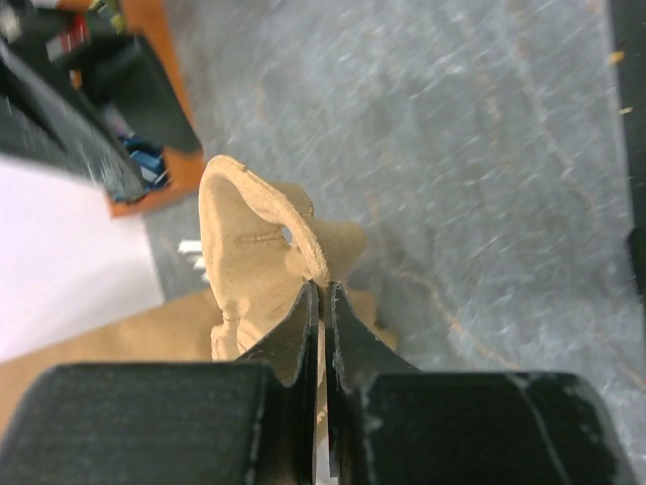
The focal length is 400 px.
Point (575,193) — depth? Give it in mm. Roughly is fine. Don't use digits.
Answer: Two hundred thirty-nine millimetres
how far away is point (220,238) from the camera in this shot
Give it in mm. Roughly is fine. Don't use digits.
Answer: Two hundred four millimetres
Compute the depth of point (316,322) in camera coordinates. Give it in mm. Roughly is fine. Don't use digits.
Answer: One hundred six millimetres
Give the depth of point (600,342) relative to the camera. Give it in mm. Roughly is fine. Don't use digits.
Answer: Two hundred forty-nine millimetres
